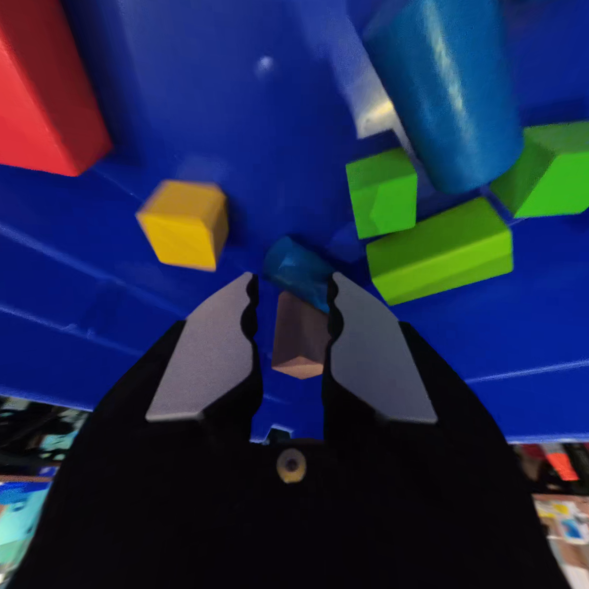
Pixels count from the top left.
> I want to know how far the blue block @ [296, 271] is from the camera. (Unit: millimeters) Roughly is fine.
139 mm
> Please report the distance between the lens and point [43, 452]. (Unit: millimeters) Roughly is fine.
2090 mm
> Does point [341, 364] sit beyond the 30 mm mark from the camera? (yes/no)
Yes
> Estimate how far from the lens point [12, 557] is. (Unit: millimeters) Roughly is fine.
2177 mm
